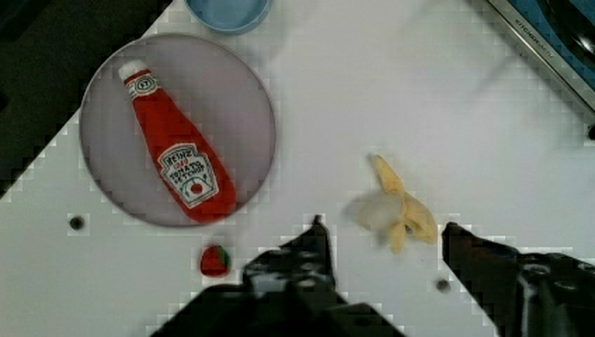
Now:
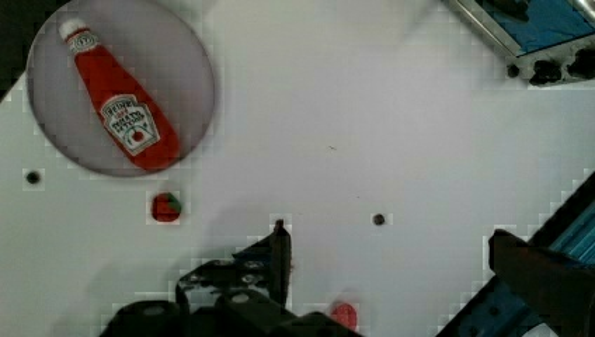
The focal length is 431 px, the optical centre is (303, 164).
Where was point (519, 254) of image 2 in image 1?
on the gripper
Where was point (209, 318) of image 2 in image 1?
on the gripper
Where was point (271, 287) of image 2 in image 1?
on the gripper
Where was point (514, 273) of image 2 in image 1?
on the gripper
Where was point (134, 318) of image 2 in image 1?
on the gripper
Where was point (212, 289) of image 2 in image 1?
on the gripper
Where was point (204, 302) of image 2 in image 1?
on the gripper
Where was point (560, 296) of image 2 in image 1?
on the gripper
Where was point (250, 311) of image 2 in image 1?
on the gripper
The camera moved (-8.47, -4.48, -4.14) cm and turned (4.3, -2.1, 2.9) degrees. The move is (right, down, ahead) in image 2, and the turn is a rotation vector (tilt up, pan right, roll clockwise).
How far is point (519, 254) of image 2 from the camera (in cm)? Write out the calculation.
Match in image 1: it moves with the camera, so can't triangulate
Estimated depth ≈ 14.8 cm
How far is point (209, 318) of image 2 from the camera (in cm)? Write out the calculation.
Match in image 1: it moves with the camera, so can't triangulate
Estimated depth ≈ 10.1 cm
